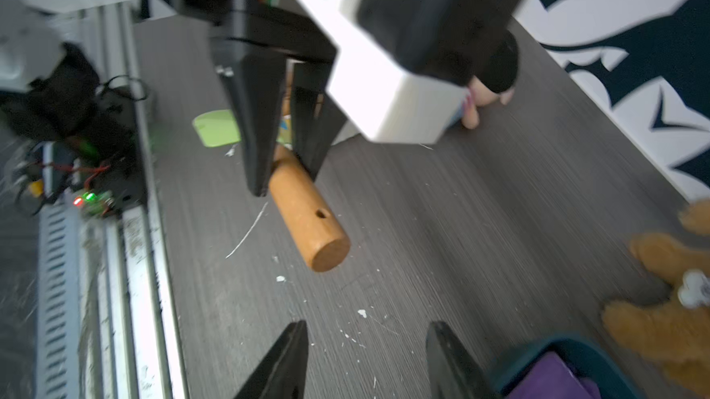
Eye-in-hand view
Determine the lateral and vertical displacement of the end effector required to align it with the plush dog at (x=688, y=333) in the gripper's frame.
Right by 31.9 centimetres, down by 16.4 centimetres
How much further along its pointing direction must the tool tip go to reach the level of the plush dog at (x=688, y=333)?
12.1 centimetres
